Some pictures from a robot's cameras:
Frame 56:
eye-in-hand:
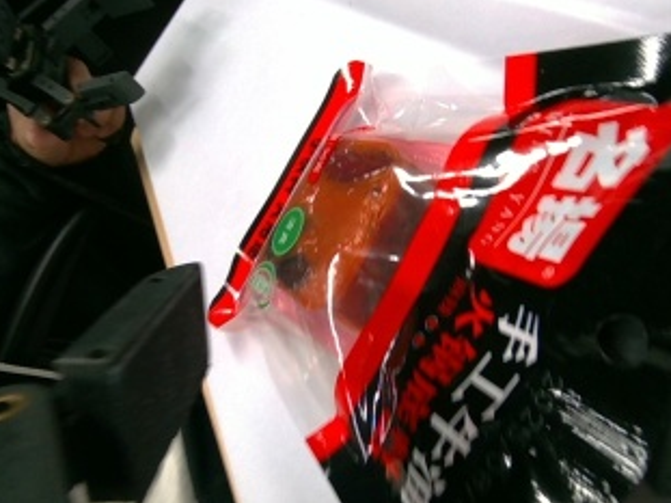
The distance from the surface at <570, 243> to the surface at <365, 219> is 2.1 in.
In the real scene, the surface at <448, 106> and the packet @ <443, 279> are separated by 2.8 in, point to point.
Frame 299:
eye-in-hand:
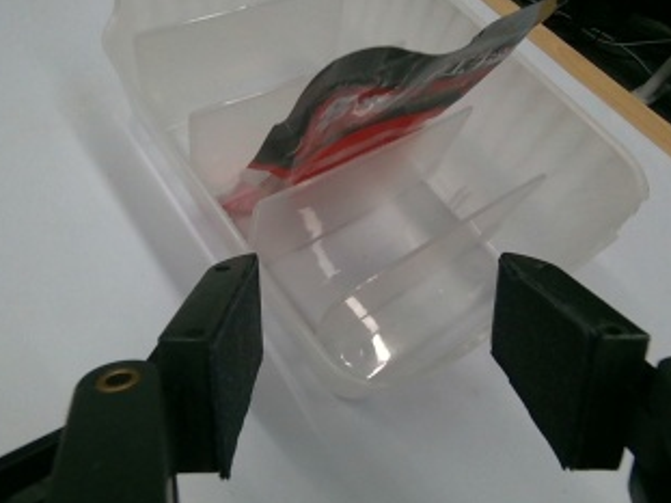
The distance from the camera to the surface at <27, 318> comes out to 8.1 in.
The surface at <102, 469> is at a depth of 2.0 in.
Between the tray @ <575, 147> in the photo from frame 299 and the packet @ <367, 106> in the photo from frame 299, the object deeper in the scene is the tray.
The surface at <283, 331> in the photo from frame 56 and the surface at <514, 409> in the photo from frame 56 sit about 3.5 in from each other.
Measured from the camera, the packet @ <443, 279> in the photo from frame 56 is 4.5 in away.
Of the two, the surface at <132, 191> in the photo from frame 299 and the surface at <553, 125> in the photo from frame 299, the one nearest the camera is the surface at <553, 125> in the photo from frame 299.
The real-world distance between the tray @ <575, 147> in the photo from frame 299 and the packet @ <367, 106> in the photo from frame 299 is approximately 4.2 in.
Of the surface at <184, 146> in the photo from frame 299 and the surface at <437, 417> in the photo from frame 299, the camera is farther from the surface at <184, 146> in the photo from frame 299.
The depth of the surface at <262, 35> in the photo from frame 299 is 10.6 in.
